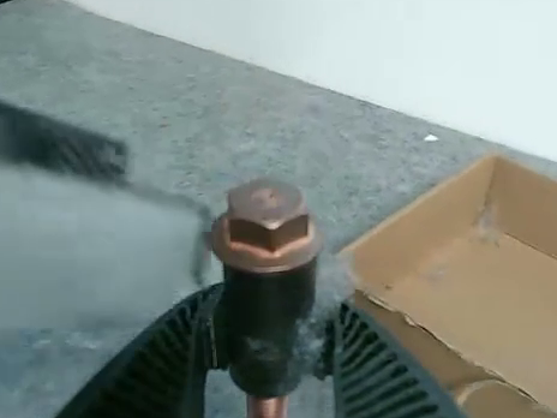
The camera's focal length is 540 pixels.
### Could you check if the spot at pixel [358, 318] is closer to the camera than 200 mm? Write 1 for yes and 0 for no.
1

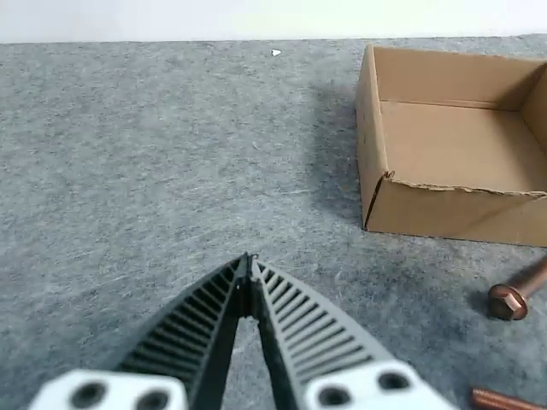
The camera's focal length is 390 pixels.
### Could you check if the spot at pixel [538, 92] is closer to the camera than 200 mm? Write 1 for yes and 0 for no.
0

